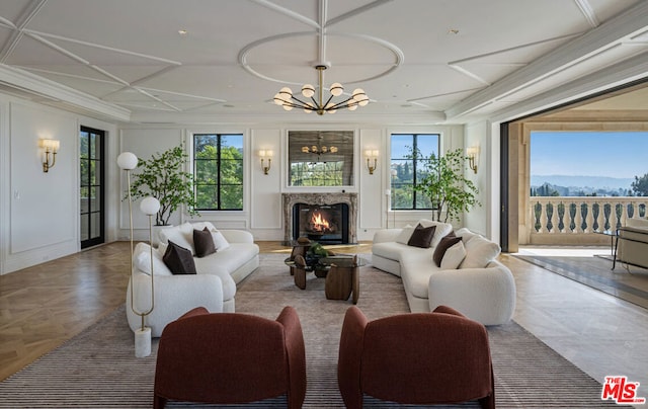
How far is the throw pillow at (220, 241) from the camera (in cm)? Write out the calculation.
Edges: (215, 229), (221, 250)
Real size ≈ 33.2 cm
Apparent size = sqrt((221 - 215)^2 + (250 - 229)^2) = 22 px
Focal length ≈ 370 px
Distance from the camera = focal length * real size / apparent size = 370 * 33.2 / 22 = 558.4 cm
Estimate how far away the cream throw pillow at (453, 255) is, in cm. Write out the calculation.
Edges: (462, 241), (443, 269)
Real size ≈ 38.1 cm
Apparent size = sqrt((462 - 443)^2 + (269 - 241)^2) = 34 px
Distance from the camera = focal length * real size / apparent size = 370 * 38.1 / 34 = 414.6 cm
